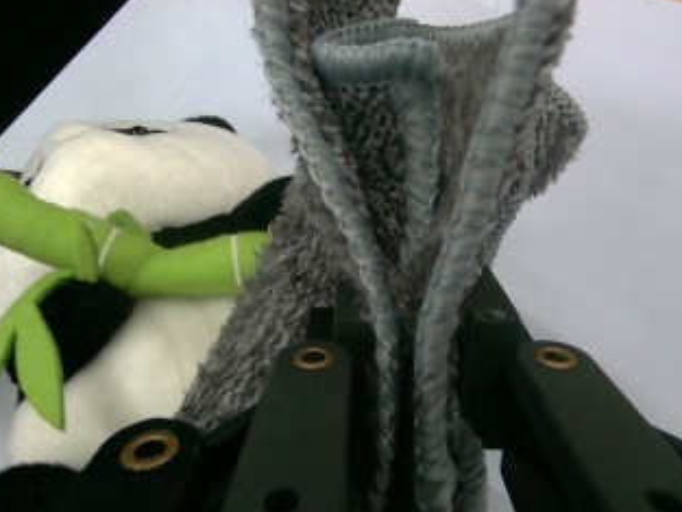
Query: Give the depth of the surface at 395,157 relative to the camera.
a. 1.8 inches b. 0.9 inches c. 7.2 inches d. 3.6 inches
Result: d.
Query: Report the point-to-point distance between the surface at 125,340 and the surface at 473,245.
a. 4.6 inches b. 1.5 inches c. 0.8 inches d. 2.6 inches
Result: a.
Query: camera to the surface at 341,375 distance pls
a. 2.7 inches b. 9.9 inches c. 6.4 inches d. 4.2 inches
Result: a.
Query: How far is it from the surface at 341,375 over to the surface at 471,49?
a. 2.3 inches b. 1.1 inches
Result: a.
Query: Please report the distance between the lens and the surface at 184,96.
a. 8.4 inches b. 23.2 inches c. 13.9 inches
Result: c.
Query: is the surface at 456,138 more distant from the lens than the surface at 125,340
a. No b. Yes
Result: a.
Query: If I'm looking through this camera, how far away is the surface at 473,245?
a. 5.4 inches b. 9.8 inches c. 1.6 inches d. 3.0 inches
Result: d.
